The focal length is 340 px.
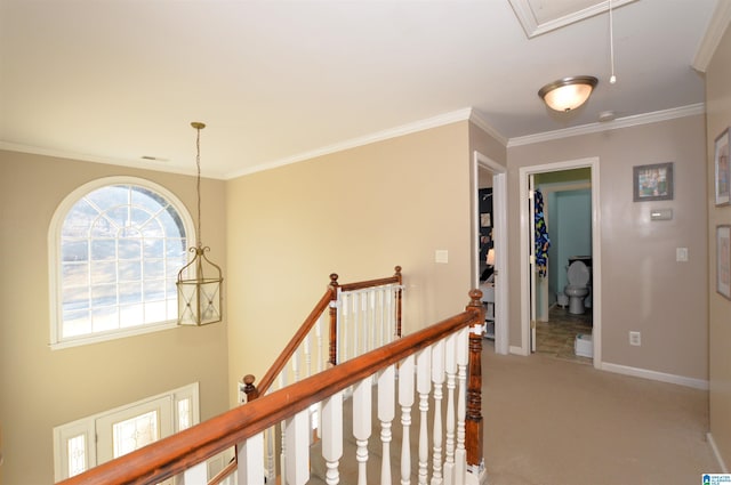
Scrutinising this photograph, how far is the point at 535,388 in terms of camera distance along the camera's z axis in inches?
111

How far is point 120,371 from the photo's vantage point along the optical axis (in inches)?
167

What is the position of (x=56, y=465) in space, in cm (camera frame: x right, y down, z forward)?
(-345, 248, 376)

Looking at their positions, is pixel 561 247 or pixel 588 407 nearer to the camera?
pixel 588 407

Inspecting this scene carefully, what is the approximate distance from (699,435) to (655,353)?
102cm

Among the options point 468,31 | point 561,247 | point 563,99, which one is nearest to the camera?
point 468,31

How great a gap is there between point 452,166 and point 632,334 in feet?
7.45

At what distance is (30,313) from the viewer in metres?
3.66

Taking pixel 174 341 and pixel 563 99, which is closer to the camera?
pixel 563 99

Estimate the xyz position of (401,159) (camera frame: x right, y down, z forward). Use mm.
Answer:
(350, -811, 3277)

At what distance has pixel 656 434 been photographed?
2.16 m

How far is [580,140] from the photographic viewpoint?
10.9 feet

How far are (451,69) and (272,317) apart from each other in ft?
12.3

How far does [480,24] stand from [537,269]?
3563 mm

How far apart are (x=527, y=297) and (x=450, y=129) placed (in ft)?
6.56

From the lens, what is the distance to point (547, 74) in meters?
2.27

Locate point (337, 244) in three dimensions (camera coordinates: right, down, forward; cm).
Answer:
(-32, 3, 383)

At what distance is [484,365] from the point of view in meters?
3.34

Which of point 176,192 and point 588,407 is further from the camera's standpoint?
point 176,192

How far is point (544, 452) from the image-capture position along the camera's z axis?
6.51 feet

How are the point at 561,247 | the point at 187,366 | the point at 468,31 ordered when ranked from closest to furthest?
1. the point at 468,31
2. the point at 187,366
3. the point at 561,247

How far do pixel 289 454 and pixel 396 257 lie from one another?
252 cm

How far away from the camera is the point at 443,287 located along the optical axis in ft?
9.87
